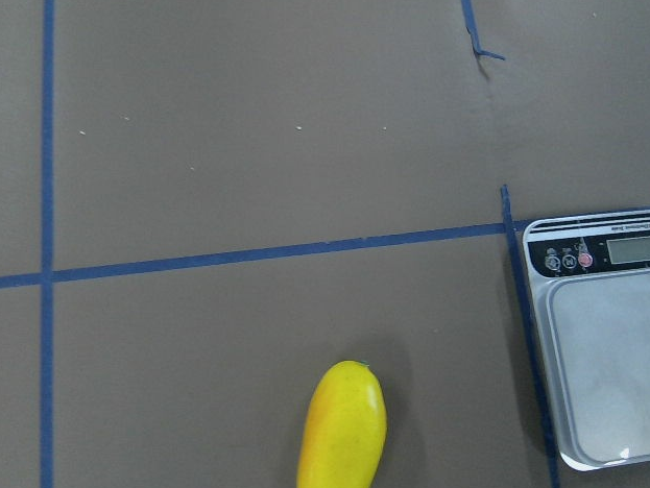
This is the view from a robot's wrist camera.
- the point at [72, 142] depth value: 440 mm
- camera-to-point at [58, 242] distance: 423 mm
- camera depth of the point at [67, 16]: 463 mm
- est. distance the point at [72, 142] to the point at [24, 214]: 76 mm
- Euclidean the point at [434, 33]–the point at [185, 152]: 270 mm
